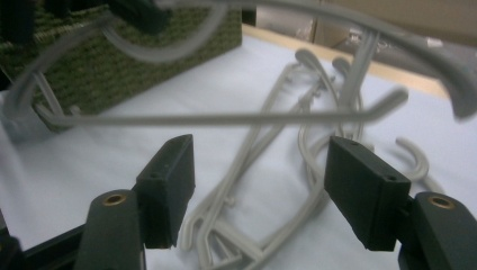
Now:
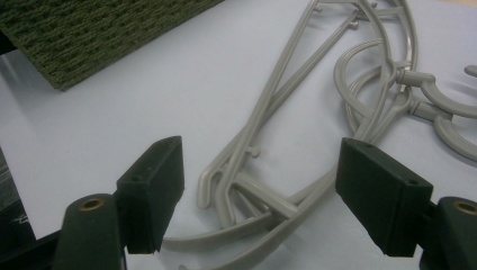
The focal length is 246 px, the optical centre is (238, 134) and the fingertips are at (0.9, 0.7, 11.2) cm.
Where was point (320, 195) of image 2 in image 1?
[282, 240]
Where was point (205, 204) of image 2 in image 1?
[187, 246]
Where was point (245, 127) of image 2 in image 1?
[224, 180]
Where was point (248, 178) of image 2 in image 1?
[224, 225]
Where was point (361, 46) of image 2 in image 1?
[321, 110]
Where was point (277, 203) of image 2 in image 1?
[247, 247]
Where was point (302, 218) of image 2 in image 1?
[266, 261]
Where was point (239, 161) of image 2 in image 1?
[218, 209]
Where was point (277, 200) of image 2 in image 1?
[247, 245]
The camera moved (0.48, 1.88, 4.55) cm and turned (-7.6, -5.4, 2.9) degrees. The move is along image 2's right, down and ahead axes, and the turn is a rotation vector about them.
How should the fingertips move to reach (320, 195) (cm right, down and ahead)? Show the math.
In image 1: (282, 240)
Lens distortion: small
With the camera's turn undone = (282, 240) rotated by (7.6, 5.4, -2.9) degrees = (308, 202)
Disparity in x = 308 - 320 = -12 px
Pixels from centre = 308 - 238 = 70 px
Depth = (focal length * move right - pixels from centre * move ahead) / disparity = (246 * 0.48 - 70 * 4.55) / (-12) = (118.08 - 318.5) / (-12) = -200.42 / (-12) = 16.7 cm
Right of the camera = (x - centre x) * depth / focal length = (320 - 238) * 16.7 / 246 = 5.6 cm
Down from the camera = (y - centre y) * depth / focal length = (195 - 134) * 16.7 / 246 = 4.1 cm
Offset = (right, down, depth) - fingertips = (5.6, 4.1, 16.7) - (0.9, 0.7, 11.2) = (4.7, 3.4, 5.5) cm
Is that point where the fingertips would close? no
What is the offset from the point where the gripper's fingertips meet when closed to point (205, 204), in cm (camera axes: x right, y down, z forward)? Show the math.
In image 1: (187, 246)
Lens distortion: small
With the camera's turn undone = (187, 246) rotated by (7.6, 5.4, -2.9) degrees = (217, 209)
Disparity in x = 217 - 205 = 12 px
Pixels from centre = 217 - 238 = -21 px
Depth = (focal length * move right - pixels from centre * move ahead) / disparity = (246 * 0.48 - (-21) * 4.55) / 12 = (118.08 - (-95.55)) / 12 = 213.63 / 12 = 17.8 cm
Right of the camera = (x - centre x) * depth / focal length = (205 - 238) * 17.8 / 246 = -2.4 cm
Down from the camera = (y - centre y) * depth / focal length = (204 - 134) * 17.8 / 246 = 5.1 cm
Offset = (right, down, depth) - fingertips = (-2.4, 5.1, 17.8) - (0.9, 0.7, 11.2) = (-3.3, 4.4, 6.6) cm
Is that point where the fingertips would close? no
